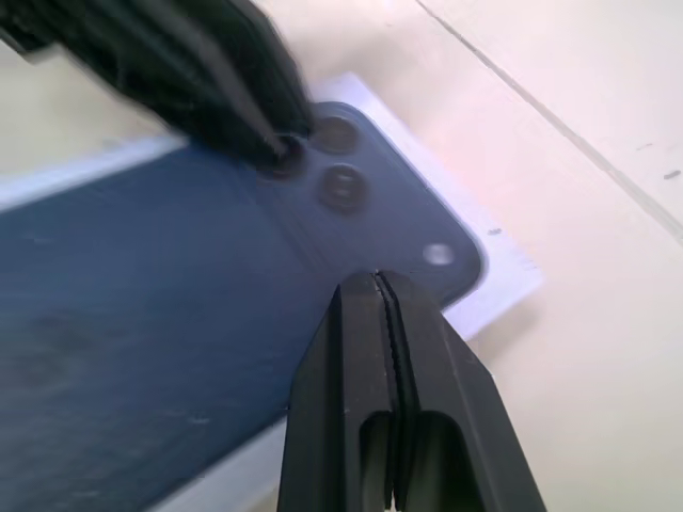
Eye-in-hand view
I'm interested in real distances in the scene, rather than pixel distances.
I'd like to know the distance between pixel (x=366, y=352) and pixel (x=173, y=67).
8.7 centimeters
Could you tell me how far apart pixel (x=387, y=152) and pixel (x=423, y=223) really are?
2.9 centimeters
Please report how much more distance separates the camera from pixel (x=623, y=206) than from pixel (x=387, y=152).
4.9 centimeters
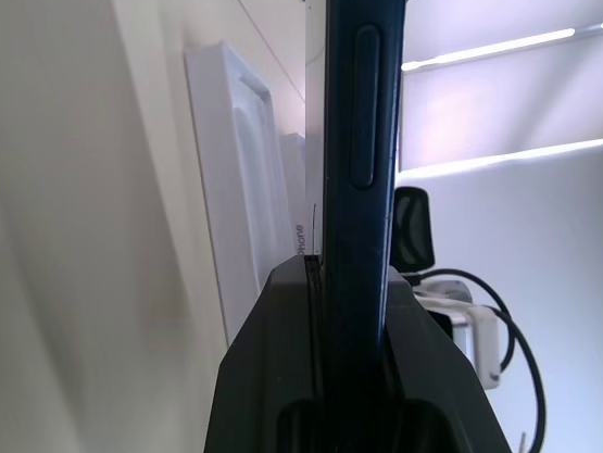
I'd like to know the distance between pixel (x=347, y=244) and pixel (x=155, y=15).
19.7 centimeters
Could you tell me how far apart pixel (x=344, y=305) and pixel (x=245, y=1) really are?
37.5 centimeters
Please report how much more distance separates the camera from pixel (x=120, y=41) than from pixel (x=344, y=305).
11.0 centimeters
